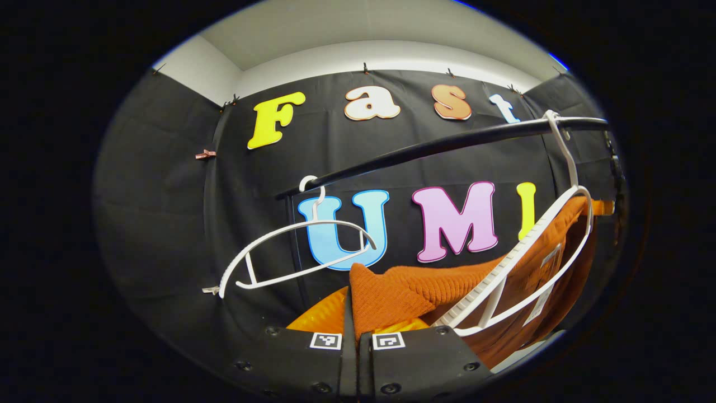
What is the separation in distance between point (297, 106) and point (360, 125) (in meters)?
0.339

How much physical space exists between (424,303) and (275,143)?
788 mm

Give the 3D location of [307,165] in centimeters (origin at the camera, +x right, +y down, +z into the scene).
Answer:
(-18.9, -16.7, 64.3)

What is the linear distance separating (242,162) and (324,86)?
1.878 feet

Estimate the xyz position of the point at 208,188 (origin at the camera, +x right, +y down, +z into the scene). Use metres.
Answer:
(-0.729, -0.089, 0.653)

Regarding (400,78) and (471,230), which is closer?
(471,230)

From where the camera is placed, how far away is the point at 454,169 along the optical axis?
58.9 cm

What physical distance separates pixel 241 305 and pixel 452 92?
1.566 metres

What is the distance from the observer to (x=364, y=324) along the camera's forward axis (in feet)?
0.256

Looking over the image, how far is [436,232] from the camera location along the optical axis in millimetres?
568

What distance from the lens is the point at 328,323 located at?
8.1cm

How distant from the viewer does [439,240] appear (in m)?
0.565

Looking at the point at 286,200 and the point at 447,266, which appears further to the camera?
the point at 447,266

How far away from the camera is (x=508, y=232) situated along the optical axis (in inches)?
21.14

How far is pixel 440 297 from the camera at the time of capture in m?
0.097

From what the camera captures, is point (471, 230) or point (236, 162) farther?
point (236, 162)

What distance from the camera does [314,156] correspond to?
2.114ft

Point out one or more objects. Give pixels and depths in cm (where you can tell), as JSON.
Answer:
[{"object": "white hanger", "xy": [531, 263]}, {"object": "black rail", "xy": [447, 146], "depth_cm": 16.0}, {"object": "orange ribbed knit garment", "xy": [447, 285], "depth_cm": 10.2}]
